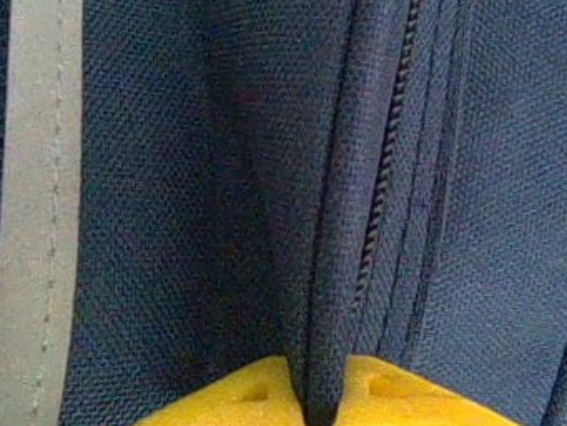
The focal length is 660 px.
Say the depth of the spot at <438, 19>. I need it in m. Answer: About 0.079 m
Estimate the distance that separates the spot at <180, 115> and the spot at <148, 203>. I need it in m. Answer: About 0.014 m
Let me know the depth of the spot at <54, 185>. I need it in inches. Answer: About 3.5 in
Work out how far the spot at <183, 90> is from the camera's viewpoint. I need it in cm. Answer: About 9.8 cm
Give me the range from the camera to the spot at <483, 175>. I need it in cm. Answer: About 9.6 cm
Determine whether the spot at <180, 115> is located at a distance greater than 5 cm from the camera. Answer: Yes
